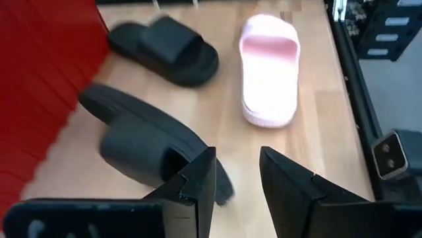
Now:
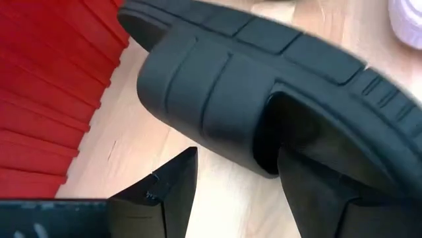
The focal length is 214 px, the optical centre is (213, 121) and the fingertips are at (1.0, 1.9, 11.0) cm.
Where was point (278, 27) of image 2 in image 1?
[169, 119]
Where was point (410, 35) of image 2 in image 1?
[252, 120]
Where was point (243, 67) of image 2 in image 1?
[154, 136]
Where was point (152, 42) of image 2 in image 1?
[108, 119]
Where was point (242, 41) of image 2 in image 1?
[155, 125]
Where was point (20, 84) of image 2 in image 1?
out of view
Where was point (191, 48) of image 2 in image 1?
[134, 127]
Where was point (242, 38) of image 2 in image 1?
[156, 123]
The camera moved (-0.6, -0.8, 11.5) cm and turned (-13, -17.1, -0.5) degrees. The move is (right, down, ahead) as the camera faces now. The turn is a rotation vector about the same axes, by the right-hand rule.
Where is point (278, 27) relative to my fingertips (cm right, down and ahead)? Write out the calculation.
Match in image 1: (169, 119)
Lens distortion: small
Without the rotation = (169, 119) rotated by (13, 17.1, 0.5) degrees = (234, 69)
Shift in x = 234 − 278 = -44 px
Pixels from centre = 234 − 213 = 21 px
Depth = (focal length × move right − pixels from centre × move ahead) ÷ shift = (214 × (-0.6) − 21 × 11.5) ÷ (-44) = (-128.4 − 241.5) ÷ (-44) = -369.9 ÷ (-44) = 8.4 cm
Right of the camera = (x − centre x) × depth ÷ focal length = (278 − 213) × 8.4 ÷ 214 = 2.6 cm
Down from the camera = (y − centre y) × depth ÷ focal length = (27 − 121) × 8.4 ÷ 214 = -3.7 cm
Offset = (right, down, depth) − fingertips = (2.6, -3.7, 8.4) − (1.0, 1.9, 11.0) = (1.6, -5.6, -2.6) cm
Between the fingers? no
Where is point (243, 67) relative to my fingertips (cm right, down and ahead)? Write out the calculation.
Match in image 1: (154, 136)
Lens distortion: small
Without the rotation = (154, 136) rotated by (13, 17.1, 0.5) degrees = (219, 87)
Shift in x = 219 − 243 = -24 px
Pixels from centre = 219 − 213 = 6 px
Depth = (focal length × move right − pixels from centre × move ahead) ÷ shift = (214 × (-0.6) − 6 × 11.5) ÷ (-24) = (-128.4 − 69) ÷ (-24) = -197.4 ÷ (-24) = 8.2 cm
Right of the camera = (x − centre x) × depth ÷ focal length = (243 − 213) × 8.2 ÷ 214 = 1.1 cm
Down from the camera = (y − centre y) × depth ÷ focal length = (67 − 121) × 8.2 ÷ 214 = -2.1 cm
Offset = (right, down, depth) − fingertips = (1.1, -2.1, 8.2) − (1.0, 1.9, 11.0) = (0.1, -4.0, -2.8) cm
Between the fingers? no
